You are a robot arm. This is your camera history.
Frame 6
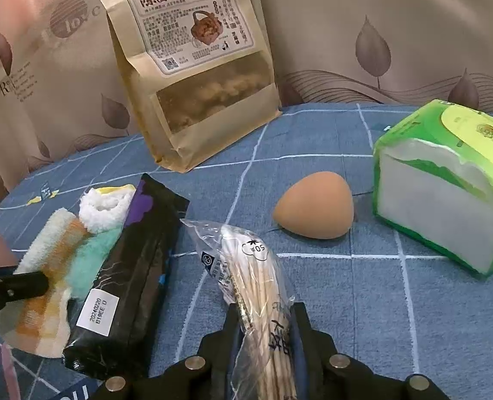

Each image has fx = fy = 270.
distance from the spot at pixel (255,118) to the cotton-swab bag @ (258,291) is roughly 25.9 centimetres
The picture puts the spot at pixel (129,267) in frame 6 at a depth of 14.6 centimetres.
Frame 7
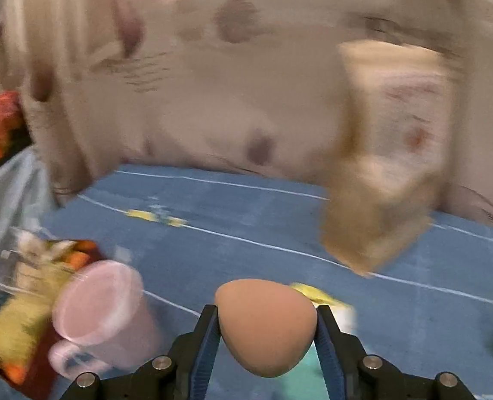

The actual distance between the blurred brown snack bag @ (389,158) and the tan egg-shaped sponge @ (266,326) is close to 20.1 centimetres.
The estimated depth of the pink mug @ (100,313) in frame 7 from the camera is 22.1 centimetres.
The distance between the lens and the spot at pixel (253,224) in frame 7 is 37.6 centimetres.
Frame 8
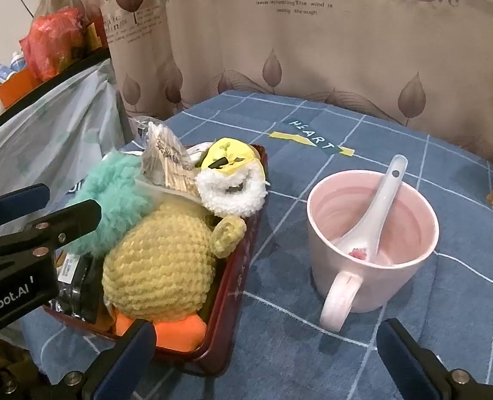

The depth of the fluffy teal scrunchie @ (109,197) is 16.8 centimetres.
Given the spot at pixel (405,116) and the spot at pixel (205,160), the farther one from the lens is the spot at pixel (405,116).
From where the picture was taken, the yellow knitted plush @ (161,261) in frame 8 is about 15.8 centimetres away.
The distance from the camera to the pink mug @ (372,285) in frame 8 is 14.3 centimetres.
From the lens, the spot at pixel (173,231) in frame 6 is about 19.2 centimetres away.
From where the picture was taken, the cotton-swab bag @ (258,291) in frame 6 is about 10.9 centimetres away.
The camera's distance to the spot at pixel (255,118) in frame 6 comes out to 32.5 centimetres.
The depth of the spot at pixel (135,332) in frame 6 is 12.4 centimetres.
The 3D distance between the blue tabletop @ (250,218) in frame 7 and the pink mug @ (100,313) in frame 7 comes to 24.3 centimetres.
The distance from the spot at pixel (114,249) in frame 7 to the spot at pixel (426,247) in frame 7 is 46.1 centimetres.
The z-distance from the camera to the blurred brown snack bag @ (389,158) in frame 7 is 22.4 centimetres.
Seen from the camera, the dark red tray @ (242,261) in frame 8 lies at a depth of 19.7 centimetres.
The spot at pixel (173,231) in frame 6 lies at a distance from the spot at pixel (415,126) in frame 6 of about 17.8 centimetres.
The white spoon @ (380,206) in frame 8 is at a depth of 18.4 centimetres.
